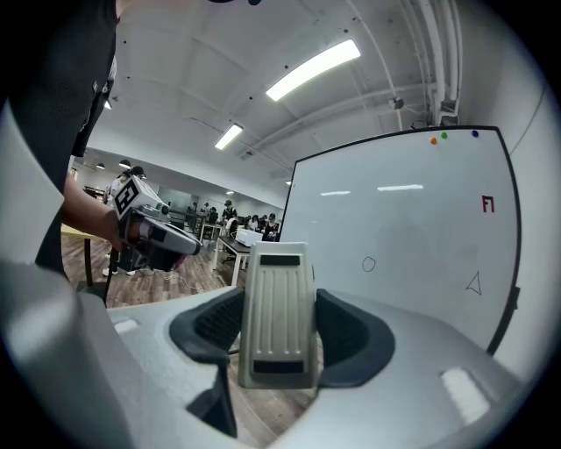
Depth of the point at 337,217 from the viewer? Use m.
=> Close to 0.62 meters.
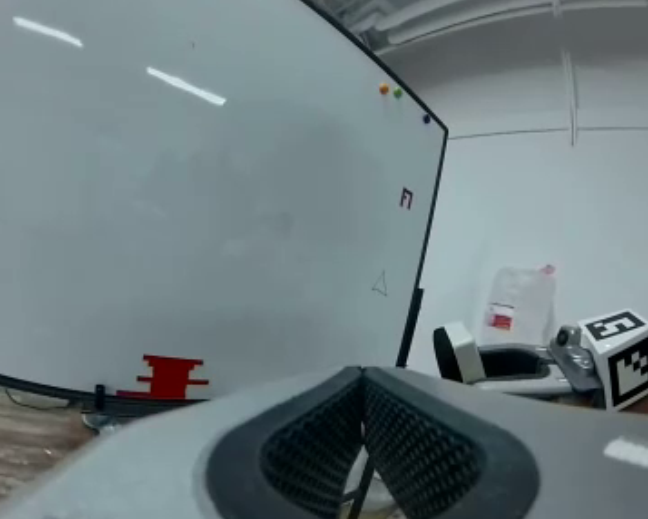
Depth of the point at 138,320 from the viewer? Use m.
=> Close to 0.42 meters.
